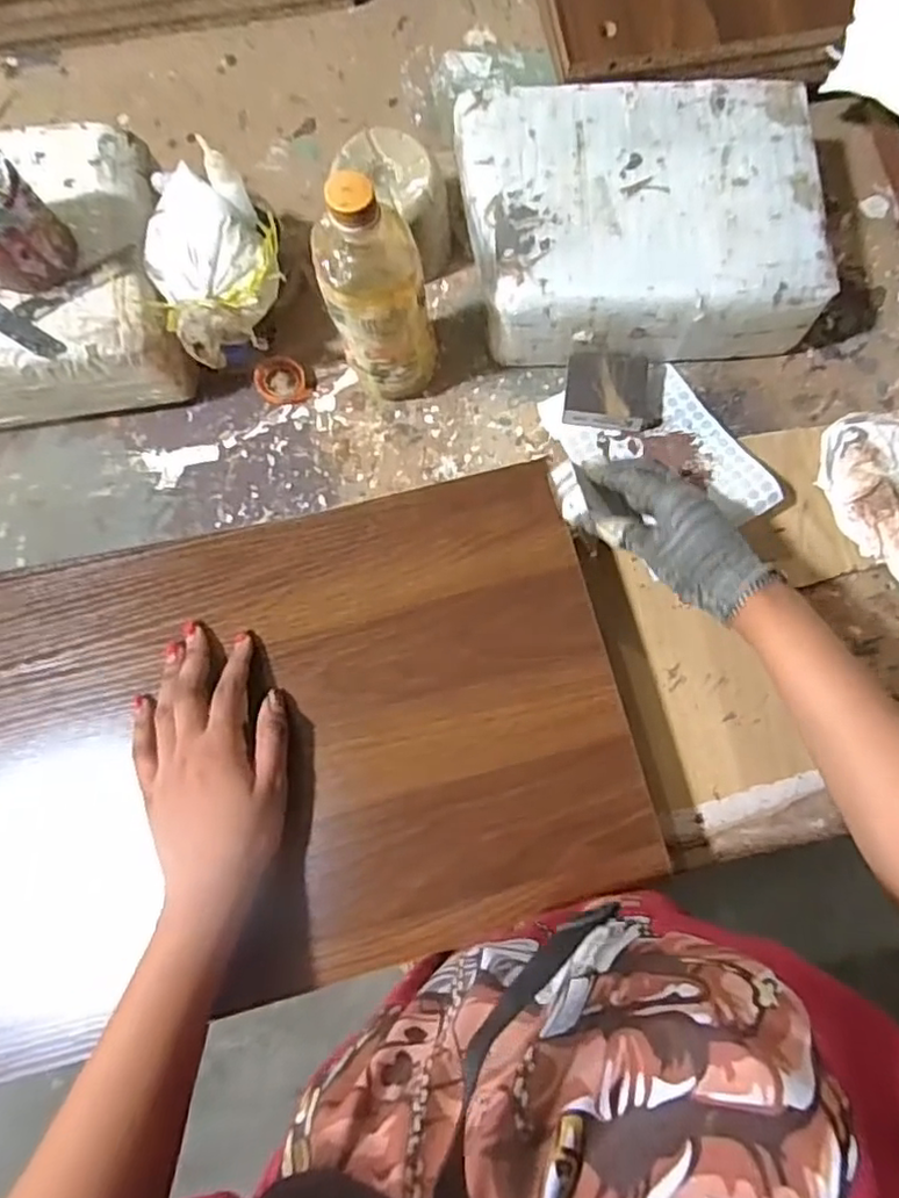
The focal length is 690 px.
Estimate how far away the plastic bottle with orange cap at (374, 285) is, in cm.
51.3
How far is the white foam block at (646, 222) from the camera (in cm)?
57.5
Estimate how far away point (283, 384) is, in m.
0.589
